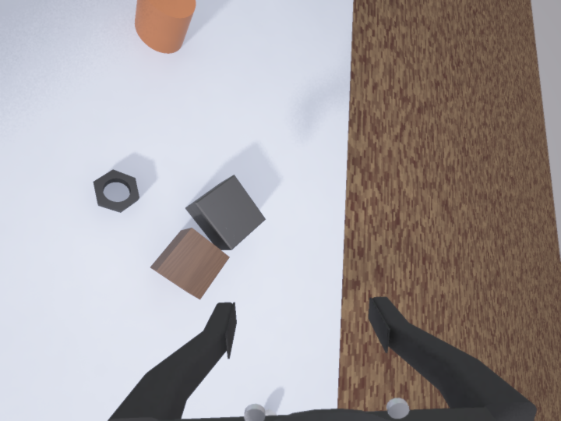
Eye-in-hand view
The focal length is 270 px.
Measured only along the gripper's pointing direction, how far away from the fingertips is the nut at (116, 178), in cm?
8.4 cm

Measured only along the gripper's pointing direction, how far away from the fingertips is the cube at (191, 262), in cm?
6.4 cm

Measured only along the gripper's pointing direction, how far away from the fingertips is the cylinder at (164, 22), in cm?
12.4 cm

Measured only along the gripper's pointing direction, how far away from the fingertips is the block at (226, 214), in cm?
9.3 cm

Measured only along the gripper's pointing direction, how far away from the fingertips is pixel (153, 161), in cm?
11.3 cm

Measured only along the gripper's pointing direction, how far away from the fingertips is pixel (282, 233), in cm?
14.8 cm

